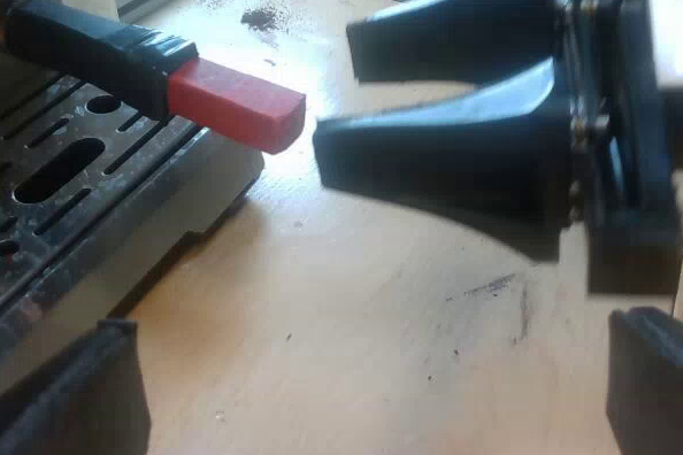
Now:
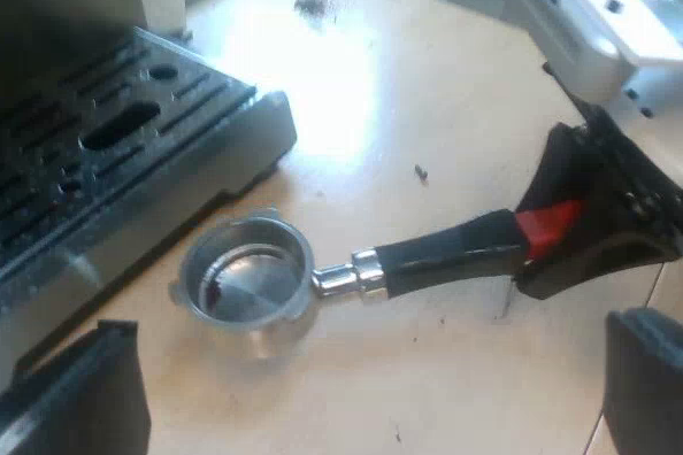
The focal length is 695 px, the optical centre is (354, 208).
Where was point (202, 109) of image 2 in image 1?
[153, 141]
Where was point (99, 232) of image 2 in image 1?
[45, 301]
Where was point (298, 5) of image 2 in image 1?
[245, 19]
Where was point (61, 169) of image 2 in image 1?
out of view
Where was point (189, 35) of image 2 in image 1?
hidden
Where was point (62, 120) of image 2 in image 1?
out of view
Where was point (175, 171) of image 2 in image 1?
[129, 217]
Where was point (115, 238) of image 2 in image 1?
[65, 305]
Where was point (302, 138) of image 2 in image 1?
[270, 163]
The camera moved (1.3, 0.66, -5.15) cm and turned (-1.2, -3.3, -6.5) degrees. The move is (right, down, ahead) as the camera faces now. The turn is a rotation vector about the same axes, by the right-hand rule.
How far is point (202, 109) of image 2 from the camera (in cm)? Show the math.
In image 1: (153, 141)
Lens distortion: small
Corrected for the turn = (153, 141) rotated by (1.2, 3.3, 6.5) degrees = (205, 108)
Shift in x = 205 - 202 = 3 px, too small to triangulate
Depth by eye ≈ 43.4 cm
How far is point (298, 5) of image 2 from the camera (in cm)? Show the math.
In image 1: (245, 19)
Lens distortion: small
Corrected for the turn = (245, 19) rotated by (1.2, 3.3, 6.5) degrees = (308, -4)
Shift in x = 308 - 298 = 10 px
Pixels from centre = 308 - 354 = -46 px
Depth = (focal length × move right - pixels from centre × move ahead) / shift = (695 × 1.3 - (-46) × (-5.15)) / 10 = (903.5 - 236.9) / 10 = 666.6 / 10 = 66.7 cm
